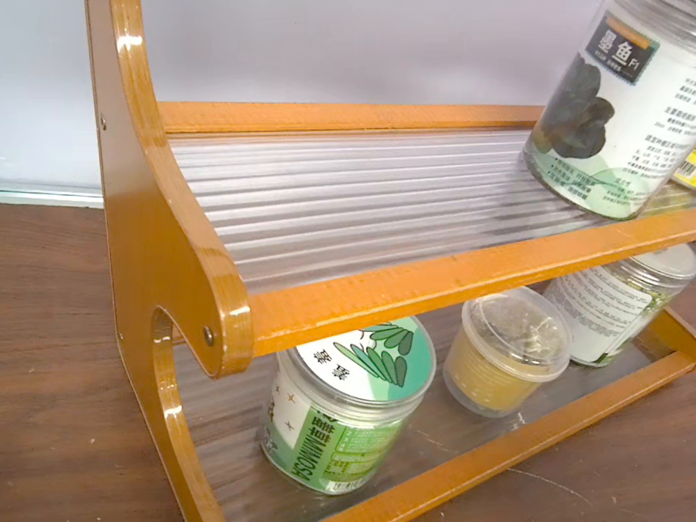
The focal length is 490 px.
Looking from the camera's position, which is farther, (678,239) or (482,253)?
(678,239)

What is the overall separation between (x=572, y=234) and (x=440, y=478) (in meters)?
0.155

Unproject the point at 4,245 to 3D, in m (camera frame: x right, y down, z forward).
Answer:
(-0.259, -0.009, 0.371)

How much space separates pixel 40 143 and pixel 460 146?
33.7cm

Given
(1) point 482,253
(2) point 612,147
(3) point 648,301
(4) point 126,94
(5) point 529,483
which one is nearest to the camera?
(4) point 126,94

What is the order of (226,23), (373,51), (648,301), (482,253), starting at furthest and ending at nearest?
(373,51) > (226,23) > (648,301) > (482,253)

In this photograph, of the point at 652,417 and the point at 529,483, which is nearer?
the point at 529,483

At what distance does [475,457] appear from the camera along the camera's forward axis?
0.315 metres

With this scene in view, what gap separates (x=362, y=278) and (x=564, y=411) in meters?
0.263

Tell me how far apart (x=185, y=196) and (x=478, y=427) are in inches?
11.04

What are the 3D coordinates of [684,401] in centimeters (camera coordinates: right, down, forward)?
(32.0, 12.7, 46.6)

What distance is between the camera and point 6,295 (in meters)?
0.338

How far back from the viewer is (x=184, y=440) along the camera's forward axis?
0.826 ft

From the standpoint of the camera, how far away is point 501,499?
1.075 ft

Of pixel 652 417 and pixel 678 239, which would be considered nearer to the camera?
pixel 678 239

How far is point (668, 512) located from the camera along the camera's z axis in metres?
0.361

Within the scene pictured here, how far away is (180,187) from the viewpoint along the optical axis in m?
0.176

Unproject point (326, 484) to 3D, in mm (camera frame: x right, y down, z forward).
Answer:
(-13, 126, 277)

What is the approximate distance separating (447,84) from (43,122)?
1.177ft

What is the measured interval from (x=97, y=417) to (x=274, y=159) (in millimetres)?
182

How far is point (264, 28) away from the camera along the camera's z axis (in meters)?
0.436

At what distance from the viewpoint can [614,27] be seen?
0.916 feet

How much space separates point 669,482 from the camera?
383 mm
